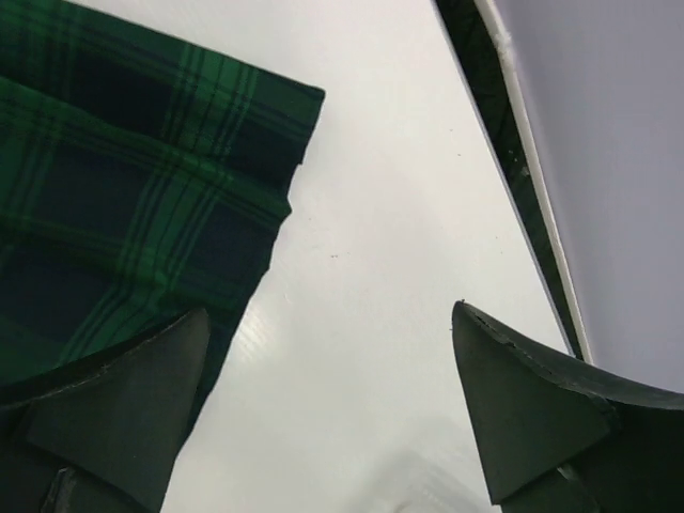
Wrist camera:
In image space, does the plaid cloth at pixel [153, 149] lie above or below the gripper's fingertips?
The plaid cloth at pixel [153, 149] appears above the gripper's fingertips in the picture.

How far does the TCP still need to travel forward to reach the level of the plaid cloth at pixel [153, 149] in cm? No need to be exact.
About 12 cm, forward only.

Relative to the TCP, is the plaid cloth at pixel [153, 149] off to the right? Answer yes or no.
no

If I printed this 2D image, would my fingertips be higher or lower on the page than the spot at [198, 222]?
In the 2D image, the fingertips appear lower than the spot at [198, 222].

